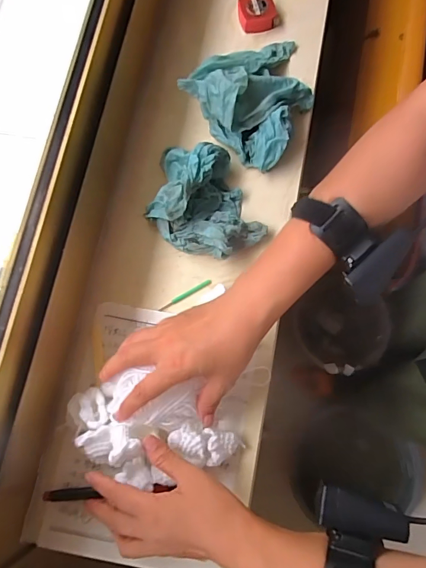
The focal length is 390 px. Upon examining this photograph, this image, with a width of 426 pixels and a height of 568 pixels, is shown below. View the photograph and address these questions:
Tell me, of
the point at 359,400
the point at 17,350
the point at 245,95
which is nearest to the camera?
the point at 17,350

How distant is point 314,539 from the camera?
11.76 inches

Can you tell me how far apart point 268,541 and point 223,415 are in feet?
0.458

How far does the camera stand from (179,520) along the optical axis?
1.013 feet

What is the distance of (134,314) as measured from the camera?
44.6 cm

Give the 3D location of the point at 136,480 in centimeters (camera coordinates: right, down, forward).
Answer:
(-7.4, 19.2, 37.4)

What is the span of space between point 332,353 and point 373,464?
14.19 inches

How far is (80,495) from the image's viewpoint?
1.280 feet

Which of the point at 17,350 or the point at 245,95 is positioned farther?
the point at 245,95

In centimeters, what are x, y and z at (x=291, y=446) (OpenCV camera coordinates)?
(24.1, 50.5, 116.9)

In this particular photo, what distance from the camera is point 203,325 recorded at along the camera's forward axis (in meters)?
0.341

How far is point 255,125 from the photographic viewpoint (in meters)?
0.474

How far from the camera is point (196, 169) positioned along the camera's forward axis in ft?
1.453

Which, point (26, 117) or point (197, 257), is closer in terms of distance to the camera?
point (197, 257)

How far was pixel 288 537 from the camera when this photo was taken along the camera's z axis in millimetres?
296

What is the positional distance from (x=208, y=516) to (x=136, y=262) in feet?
0.932

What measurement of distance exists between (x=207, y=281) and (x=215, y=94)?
208mm

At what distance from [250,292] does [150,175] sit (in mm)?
256

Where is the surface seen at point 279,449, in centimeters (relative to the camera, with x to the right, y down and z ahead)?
(20.4, 51.1, 116.3)

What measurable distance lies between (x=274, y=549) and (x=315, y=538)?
39 millimetres

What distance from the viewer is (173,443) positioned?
1.232 feet

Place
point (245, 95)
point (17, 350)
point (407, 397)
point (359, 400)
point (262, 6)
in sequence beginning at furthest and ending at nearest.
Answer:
1. point (359, 400)
2. point (407, 397)
3. point (262, 6)
4. point (245, 95)
5. point (17, 350)
